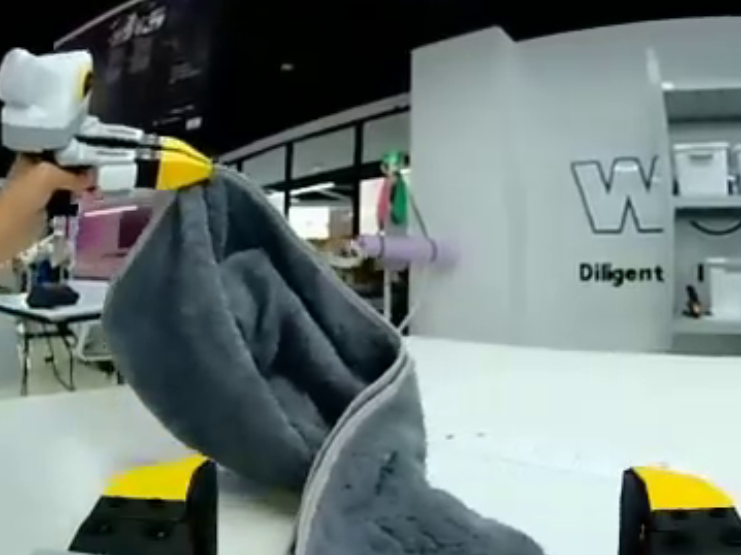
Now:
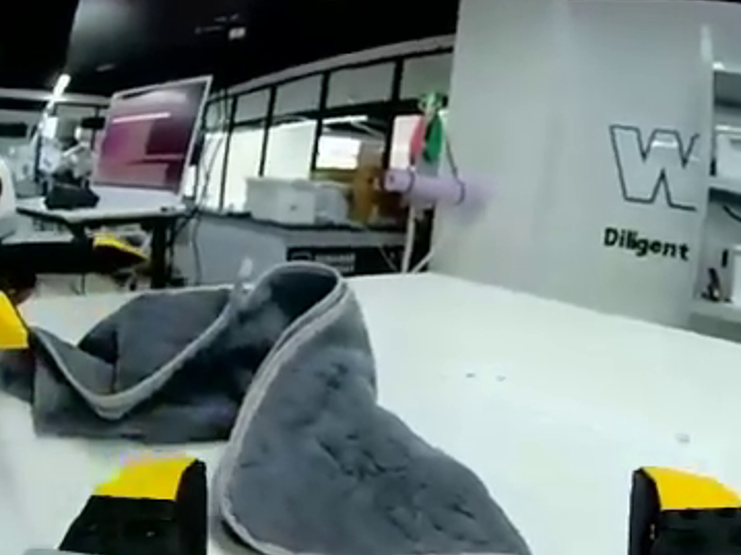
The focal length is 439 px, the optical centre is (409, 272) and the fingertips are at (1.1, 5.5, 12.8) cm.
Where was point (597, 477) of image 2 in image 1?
[586, 513]
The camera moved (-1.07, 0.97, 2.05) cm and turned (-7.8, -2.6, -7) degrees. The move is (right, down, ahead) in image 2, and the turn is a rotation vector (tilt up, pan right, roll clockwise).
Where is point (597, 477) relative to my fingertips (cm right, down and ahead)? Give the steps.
Match in image 1: (586, 513)
Lens distortion: too large to triangulate
Depth ≈ 26.1 cm
Right of the camera ≈ 13.1 cm
Down from the camera ≈ 14.3 cm
From the fingertips = (right, down, depth) - fingertips = (13.1, 14.3, 26.1) - (1.1, 5.5, 12.8) = (12.0, 8.8, 13.3) cm
If I closed now, would that point be between the fingertips? no
